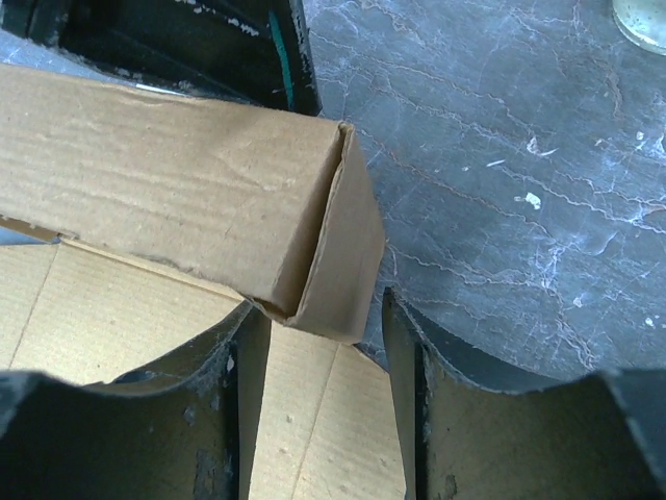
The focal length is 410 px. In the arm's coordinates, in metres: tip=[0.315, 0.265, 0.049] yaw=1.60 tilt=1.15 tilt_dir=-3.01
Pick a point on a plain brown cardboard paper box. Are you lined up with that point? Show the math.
Plain brown cardboard paper box: at (248, 198)
Where the gripper would land if lowered vertically: (325, 300)
Gap right in the image ~ -0.007 m
Gap up in the image ~ 0.017 m
Image right, in the arm's axes = (cos(yaw), sin(yaw)) = (cos(1.60), sin(1.60)) = (-0.029, 1.000)
Image up, in the arm's axes = (-sin(yaw), cos(yaw)) = (-1.000, -0.029)
Move = gap right * image right + gap up * image up = -0.007 * (-0.029, 1.000) + 0.017 * (-1.000, -0.029) = (-0.017, -0.007) m
New position = tip + move = (0.315, 0.265) + (-0.017, -0.007) = (0.298, 0.258) m
Length of the move = sqrt((-0.017)**2 + (-0.007)**2) = 0.018 m
Lined up (within 0.02 m)? 0.018 < 0.02, so yes
